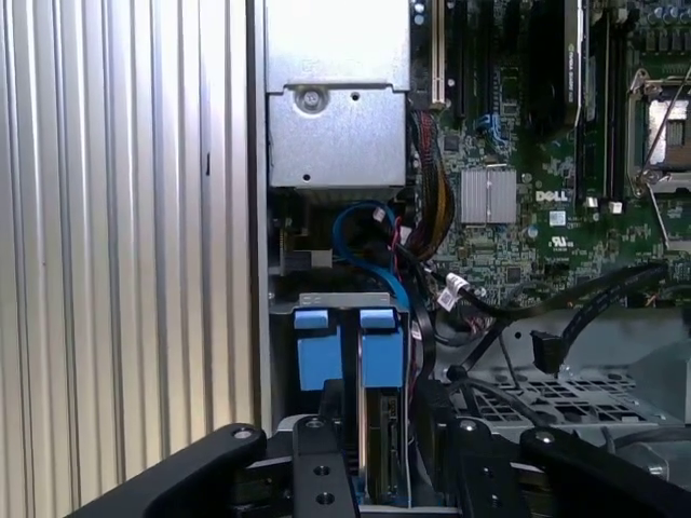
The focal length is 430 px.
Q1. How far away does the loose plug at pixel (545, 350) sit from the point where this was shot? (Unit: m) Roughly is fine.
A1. 0.16 metres

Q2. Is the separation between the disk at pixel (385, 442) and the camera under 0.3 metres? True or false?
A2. True

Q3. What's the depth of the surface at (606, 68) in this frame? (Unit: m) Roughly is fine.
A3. 0.33 metres

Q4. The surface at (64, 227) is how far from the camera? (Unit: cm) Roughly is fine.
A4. 35 centimetres

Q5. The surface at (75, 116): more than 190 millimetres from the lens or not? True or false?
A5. True

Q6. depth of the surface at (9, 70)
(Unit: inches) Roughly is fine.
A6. 14 inches

